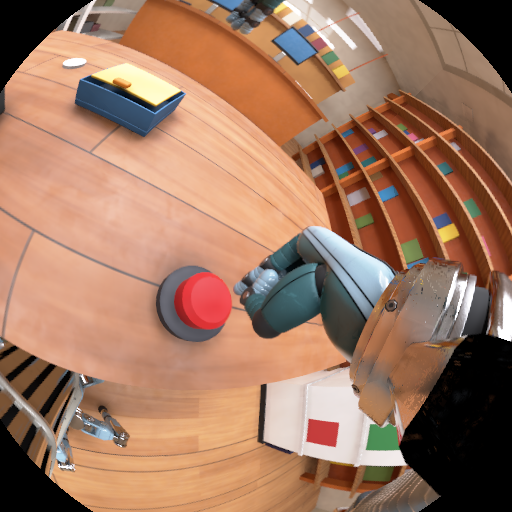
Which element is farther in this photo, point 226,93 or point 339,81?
point 339,81

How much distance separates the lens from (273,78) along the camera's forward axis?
143.3cm

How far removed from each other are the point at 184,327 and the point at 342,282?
154mm

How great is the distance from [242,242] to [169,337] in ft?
0.588

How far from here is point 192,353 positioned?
0.572ft

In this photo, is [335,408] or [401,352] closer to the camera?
[401,352]

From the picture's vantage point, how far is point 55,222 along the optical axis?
0.101 meters

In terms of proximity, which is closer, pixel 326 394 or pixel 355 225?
pixel 326 394

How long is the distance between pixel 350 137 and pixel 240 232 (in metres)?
3.322

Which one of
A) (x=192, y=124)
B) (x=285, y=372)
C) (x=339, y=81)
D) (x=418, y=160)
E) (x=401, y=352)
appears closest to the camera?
(x=401, y=352)

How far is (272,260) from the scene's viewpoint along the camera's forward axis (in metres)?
0.130

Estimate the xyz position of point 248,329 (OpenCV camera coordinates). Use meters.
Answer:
(-0.011, 0.103, 0.242)

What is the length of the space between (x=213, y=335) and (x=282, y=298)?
0.134m

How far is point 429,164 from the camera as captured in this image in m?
1.148

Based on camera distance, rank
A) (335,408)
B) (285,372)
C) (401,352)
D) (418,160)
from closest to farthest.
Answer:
(401,352)
(285,372)
(335,408)
(418,160)

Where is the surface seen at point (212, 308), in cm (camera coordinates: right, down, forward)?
(-4.0, 4.9, 16.1)

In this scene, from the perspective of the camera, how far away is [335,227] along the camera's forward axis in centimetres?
211.9

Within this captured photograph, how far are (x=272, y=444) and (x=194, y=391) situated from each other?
2.413 ft

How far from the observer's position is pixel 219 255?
249mm

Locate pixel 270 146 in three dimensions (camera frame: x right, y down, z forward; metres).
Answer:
(0.048, -0.363, 0.530)

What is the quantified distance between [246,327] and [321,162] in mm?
3172

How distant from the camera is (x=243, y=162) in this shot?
0.374 meters

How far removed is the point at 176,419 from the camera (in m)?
0.613
